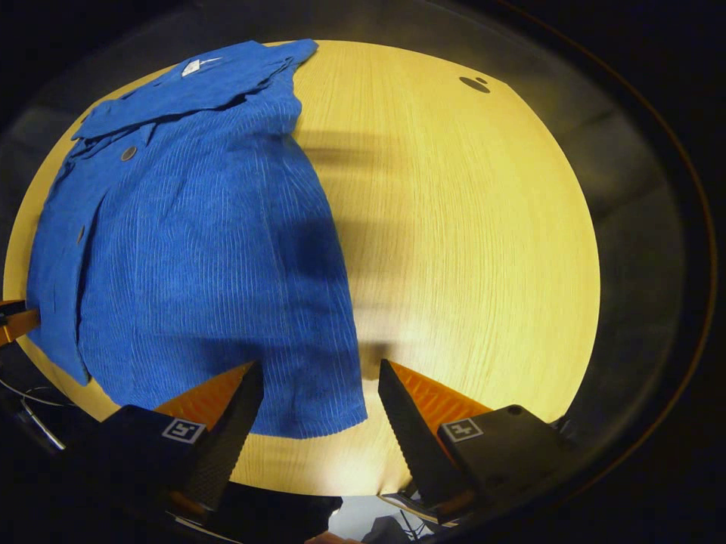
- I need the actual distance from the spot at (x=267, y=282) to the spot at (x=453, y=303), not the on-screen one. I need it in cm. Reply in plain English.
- The direct distance between the spot at (x=267, y=282) and the spot at (x=453, y=303) works out to 12.5 centimeters.
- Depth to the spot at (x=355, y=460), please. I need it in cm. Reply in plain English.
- Relative to the camera, the spot at (x=355, y=460) sits at a depth of 13.3 centimeters.
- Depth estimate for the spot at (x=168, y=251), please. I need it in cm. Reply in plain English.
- From the viewpoint of this photo, the spot at (x=168, y=251) is 12.6 centimeters away.
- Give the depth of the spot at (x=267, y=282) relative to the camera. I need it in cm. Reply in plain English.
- Measured from the camera, the spot at (x=267, y=282) is 13.6 centimeters away.
